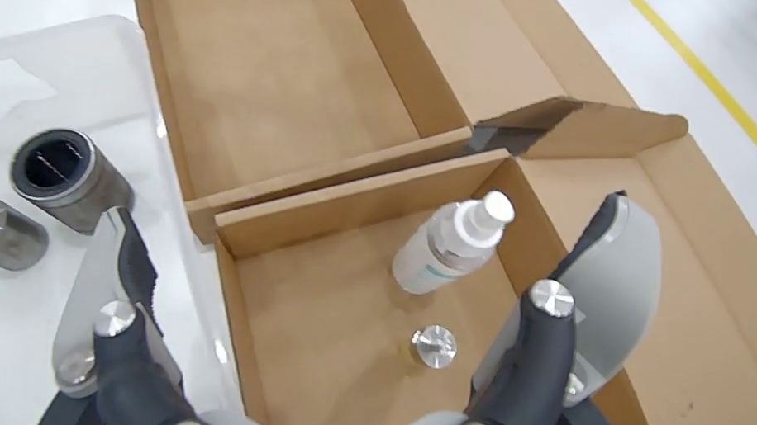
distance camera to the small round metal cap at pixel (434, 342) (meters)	0.246
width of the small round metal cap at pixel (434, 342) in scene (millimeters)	31
